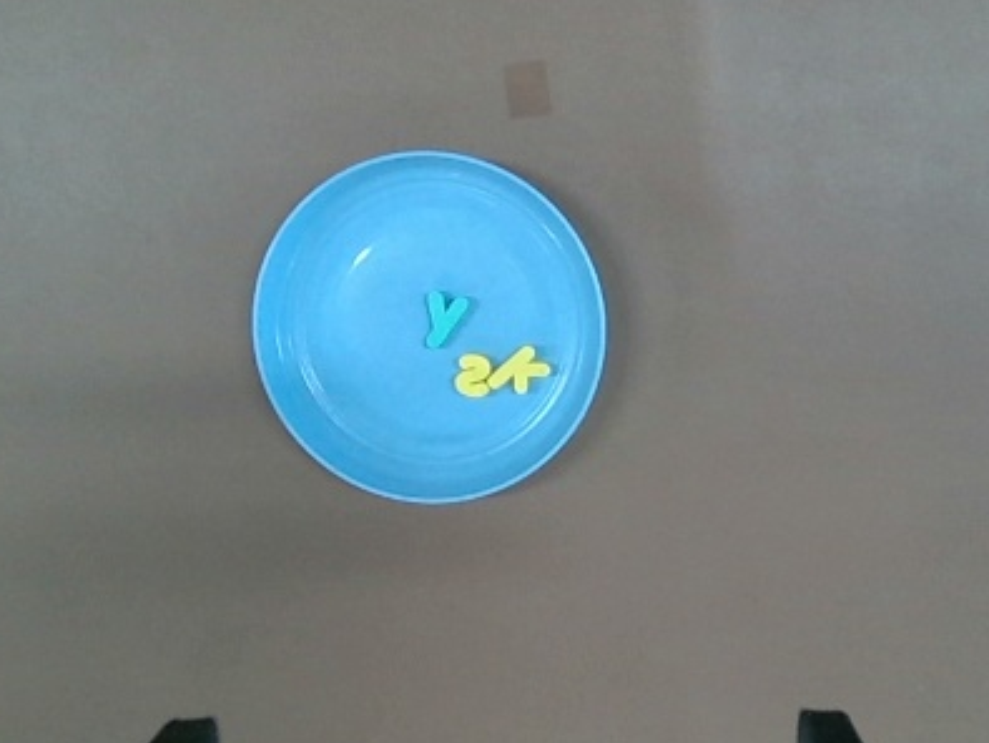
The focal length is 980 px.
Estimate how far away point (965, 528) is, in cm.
57.8
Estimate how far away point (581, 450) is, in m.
0.576
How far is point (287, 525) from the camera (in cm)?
58.5
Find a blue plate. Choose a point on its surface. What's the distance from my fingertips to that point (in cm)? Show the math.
Where the fingertips would meet: at (514, 732), depth ≈ 16.4 cm
Blue plate: at (397, 229), depth ≈ 55.4 cm
Ahead = object depth - fingertip depth = 55.4 - 16.4 = 39.0 cm
Right of the fingertips ≈ -9.0 cm
Down from the fingertips ≈ -13.9 cm
Total distance = √(ahead² + right² + down²) = √(39.0² + (-9.0)² + (-13.9)²) = 42.4 cm
